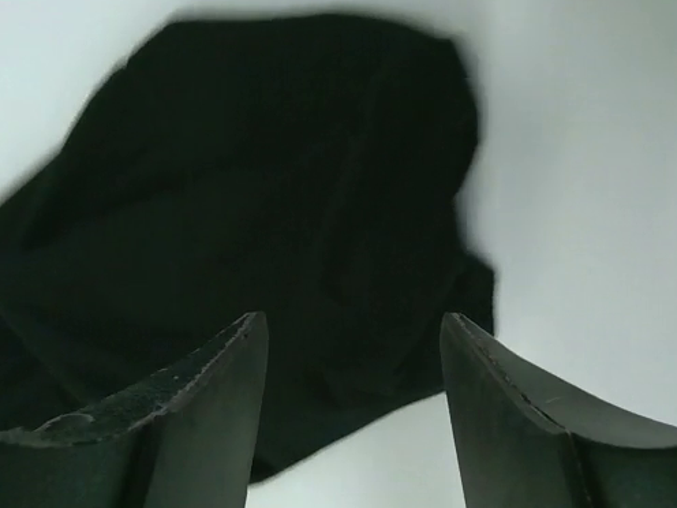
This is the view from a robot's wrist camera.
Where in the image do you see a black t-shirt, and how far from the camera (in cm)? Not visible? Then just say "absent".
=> 280,191, 28cm
